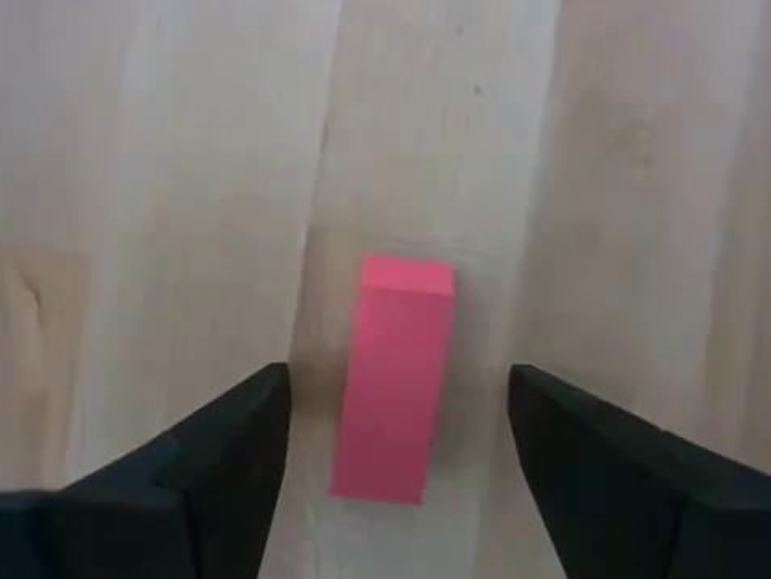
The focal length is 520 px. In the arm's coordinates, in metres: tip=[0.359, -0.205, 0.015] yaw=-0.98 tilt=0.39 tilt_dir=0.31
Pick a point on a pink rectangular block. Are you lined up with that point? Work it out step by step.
Pink rectangular block: pixel (392, 383)
Where the gripper would land: (401, 385)
Error right in the image ≈ -0.003 m
Error up in the image ≈ 0.002 m
Image right, in the arm's axes = (cos(yaw), sin(yaw)) = (cos(-0.98), sin(-0.98)) = (0.557, -0.830)
Image up, in the arm's axes = (-sin(yaw), cos(yaw)) = (0.830, 0.557)
Move = error right × image right + error up × image up = -0.003 × (0.557, -0.830) + 0.002 × (0.830, 0.557) = (0.000, 0.004) m
Target = tip + move = (0.359, -0.205) + (0.000, 0.004) = (0.359, -0.201) m
Distance to move = √(0.000² + 0.004²) = 0.004 m
Lined up (within 0.02 m)? 0.004 < 0.02, so yes
